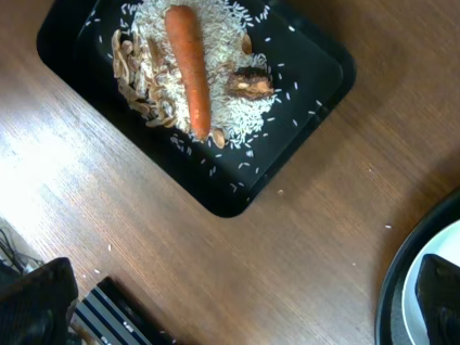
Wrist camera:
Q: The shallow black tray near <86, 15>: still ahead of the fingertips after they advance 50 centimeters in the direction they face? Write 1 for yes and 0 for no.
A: 0
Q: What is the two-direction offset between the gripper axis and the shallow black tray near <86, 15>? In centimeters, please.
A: Left: 17.3 centimeters; up: 3.8 centimeters
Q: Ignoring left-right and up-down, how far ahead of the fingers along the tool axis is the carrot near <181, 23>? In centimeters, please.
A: 26.6 centimeters
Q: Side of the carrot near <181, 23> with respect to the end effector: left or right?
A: Left
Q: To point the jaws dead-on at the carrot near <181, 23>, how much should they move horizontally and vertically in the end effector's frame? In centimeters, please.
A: Left: 6.2 centimeters; up: 3.6 centimeters
